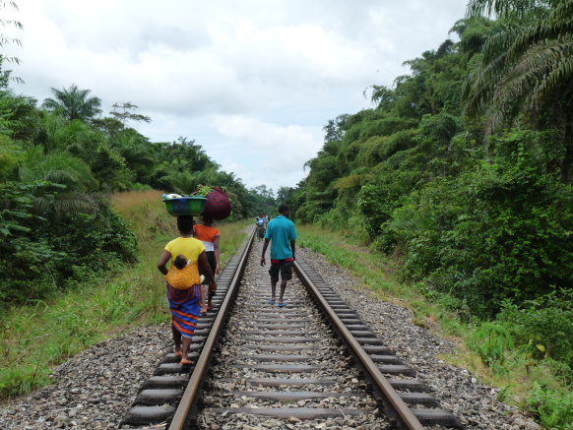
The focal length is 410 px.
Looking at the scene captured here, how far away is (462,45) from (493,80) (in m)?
16.5

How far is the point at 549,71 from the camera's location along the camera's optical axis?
10367 mm

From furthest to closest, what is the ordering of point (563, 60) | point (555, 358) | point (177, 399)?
point (563, 60) → point (555, 358) → point (177, 399)

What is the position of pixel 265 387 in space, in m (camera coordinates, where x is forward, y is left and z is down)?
(4.30, 0.22, 1.83)

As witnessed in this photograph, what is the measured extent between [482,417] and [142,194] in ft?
61.7

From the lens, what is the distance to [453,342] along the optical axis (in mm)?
6109

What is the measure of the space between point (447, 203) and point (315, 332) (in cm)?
815

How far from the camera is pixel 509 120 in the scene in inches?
506

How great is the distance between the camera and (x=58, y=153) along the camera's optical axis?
40.8ft

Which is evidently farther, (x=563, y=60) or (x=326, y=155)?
(x=326, y=155)

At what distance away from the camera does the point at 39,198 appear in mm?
10257

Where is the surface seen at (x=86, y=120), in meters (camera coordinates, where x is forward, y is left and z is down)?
(36.22, 17.70, -8.34)

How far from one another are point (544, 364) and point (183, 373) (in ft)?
15.7

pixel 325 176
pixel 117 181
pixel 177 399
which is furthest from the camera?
pixel 325 176

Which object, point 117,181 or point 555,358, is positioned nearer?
point 555,358

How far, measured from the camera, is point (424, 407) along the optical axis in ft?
12.4

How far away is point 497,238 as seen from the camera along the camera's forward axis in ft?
29.6

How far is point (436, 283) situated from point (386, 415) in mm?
7774

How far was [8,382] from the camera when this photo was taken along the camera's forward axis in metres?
4.20

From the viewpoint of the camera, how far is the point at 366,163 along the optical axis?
2834cm

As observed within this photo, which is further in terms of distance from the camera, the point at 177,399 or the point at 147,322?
the point at 147,322

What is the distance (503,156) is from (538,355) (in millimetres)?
5206

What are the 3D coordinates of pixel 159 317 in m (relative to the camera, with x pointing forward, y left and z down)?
(6.78, 2.11, 1.71)
